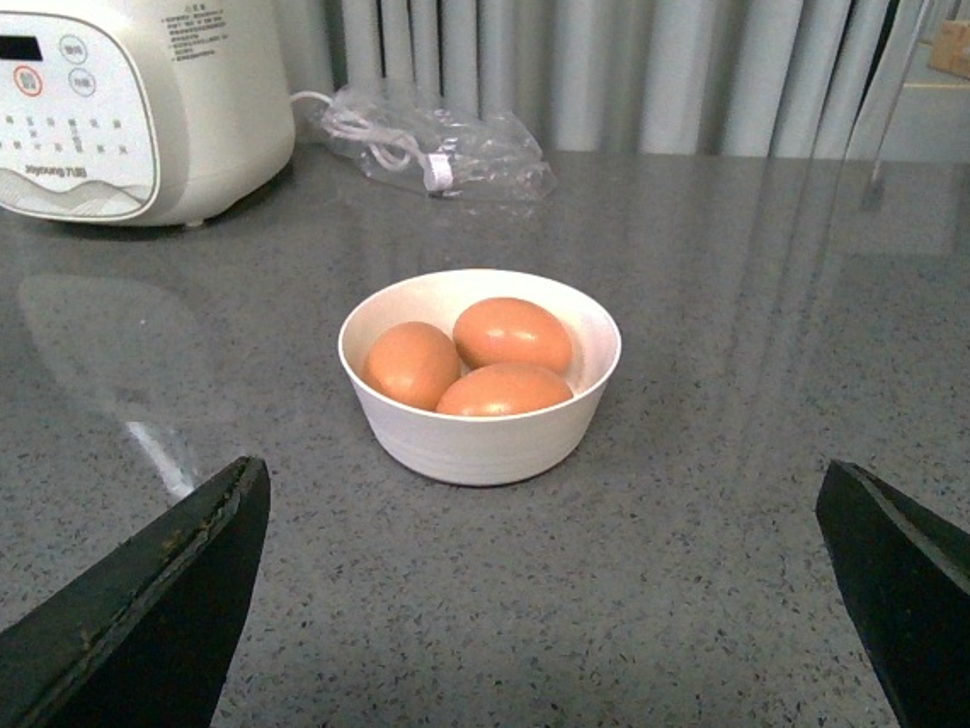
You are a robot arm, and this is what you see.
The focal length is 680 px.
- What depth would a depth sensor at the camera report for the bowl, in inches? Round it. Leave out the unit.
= 10
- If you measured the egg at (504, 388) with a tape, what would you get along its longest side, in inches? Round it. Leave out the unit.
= 2
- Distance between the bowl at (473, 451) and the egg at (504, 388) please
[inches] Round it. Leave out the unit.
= 1
